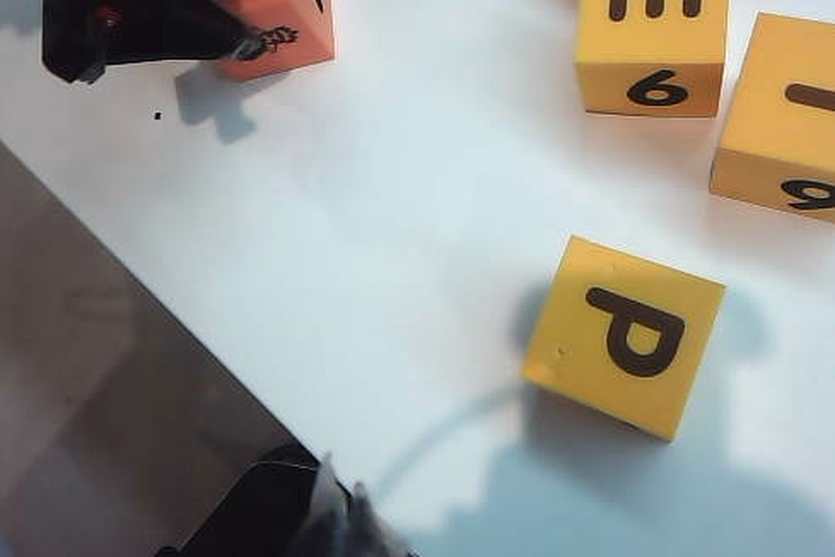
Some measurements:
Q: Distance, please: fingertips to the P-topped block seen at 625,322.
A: around 16.8 cm
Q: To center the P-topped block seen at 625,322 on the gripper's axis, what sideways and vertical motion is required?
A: right: 7.2 cm, down: 7.7 cm
